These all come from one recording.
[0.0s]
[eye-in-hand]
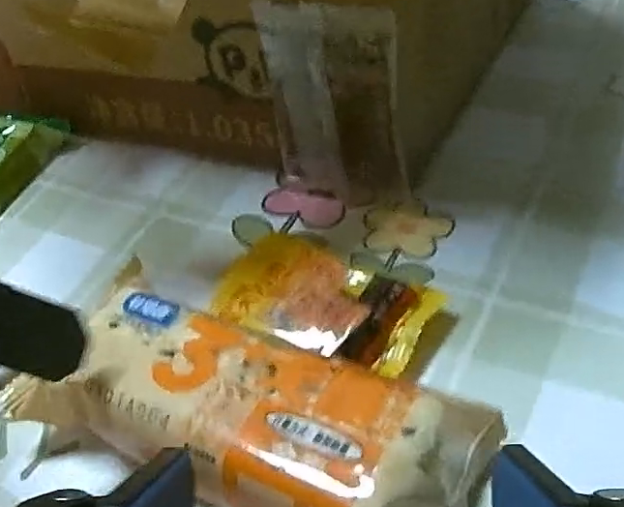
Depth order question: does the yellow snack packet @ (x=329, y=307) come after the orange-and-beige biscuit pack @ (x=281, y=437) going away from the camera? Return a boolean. true
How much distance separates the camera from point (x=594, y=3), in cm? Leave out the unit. 35.8
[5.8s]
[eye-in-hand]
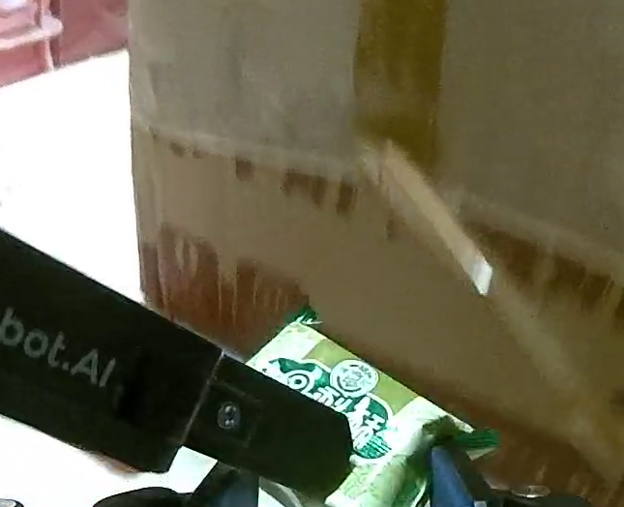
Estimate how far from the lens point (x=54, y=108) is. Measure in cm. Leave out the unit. 57.1
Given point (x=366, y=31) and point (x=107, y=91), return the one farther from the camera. point (x=107, y=91)
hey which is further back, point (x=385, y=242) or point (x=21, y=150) point (x=21, y=150)
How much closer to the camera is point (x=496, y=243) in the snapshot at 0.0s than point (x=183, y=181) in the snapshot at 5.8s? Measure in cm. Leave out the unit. 6.6
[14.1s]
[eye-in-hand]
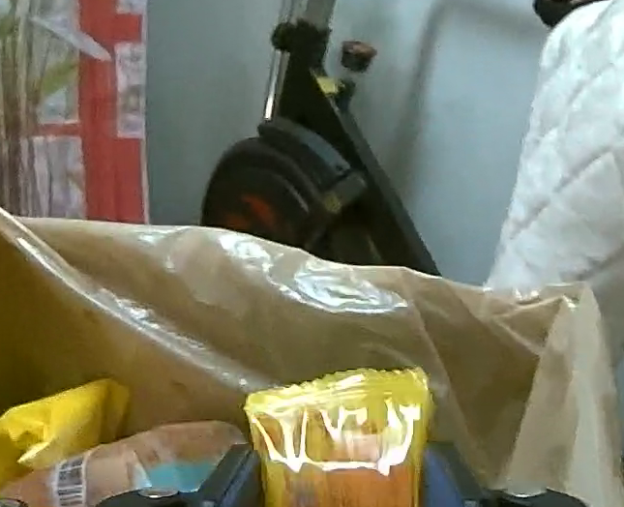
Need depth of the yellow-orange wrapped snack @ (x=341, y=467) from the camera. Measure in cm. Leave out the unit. 12.9
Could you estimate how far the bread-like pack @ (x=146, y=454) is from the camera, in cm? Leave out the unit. 25.0
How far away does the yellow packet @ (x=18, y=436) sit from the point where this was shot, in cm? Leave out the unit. 30.6
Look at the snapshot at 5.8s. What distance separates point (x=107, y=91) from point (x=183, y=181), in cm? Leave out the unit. 34.7
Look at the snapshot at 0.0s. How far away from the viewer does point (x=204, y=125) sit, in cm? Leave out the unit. 28.4
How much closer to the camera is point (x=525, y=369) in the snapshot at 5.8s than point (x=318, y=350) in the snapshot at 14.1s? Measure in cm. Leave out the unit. 4.6
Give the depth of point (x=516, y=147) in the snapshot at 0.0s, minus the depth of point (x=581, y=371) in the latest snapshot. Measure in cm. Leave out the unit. 5.7
